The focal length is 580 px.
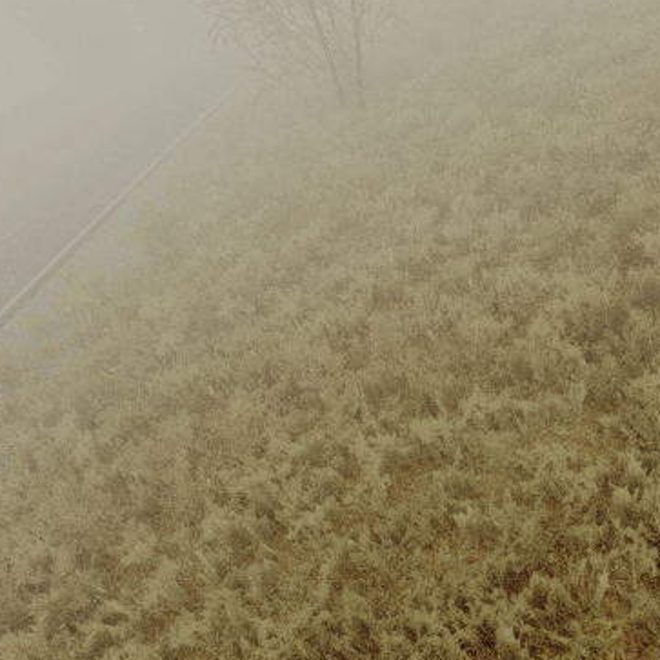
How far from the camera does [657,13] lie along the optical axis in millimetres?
10954

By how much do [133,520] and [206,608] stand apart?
4.15 ft

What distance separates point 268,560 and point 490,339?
2.97 metres

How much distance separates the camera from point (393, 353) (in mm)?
6101

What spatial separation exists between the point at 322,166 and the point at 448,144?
2159mm

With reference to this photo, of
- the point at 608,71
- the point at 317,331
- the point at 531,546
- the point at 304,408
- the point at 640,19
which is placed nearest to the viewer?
the point at 531,546

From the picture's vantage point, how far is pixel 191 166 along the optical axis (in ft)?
46.3

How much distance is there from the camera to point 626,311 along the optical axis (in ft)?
17.6

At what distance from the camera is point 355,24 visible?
1272cm

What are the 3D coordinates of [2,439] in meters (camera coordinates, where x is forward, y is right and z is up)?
(7.83, -4.51, -1.53)

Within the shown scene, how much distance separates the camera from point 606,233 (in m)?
6.00

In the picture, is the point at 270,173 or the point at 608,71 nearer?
the point at 608,71

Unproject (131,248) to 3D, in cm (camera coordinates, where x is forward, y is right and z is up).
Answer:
(1245, -420, 167)

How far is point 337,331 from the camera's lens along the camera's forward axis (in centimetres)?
712

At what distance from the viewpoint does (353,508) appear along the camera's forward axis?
15.7ft

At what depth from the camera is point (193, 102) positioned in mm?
21919

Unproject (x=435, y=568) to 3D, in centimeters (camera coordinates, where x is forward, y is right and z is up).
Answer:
(431, 80, -183)

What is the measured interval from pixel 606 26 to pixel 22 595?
13115 mm

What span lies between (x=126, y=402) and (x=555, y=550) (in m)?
4.85

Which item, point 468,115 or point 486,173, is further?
point 468,115

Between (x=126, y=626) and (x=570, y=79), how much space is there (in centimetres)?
1055

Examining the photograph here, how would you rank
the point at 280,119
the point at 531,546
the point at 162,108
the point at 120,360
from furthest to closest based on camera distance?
the point at 162,108 → the point at 280,119 → the point at 120,360 → the point at 531,546

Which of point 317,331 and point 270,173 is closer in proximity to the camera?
point 317,331
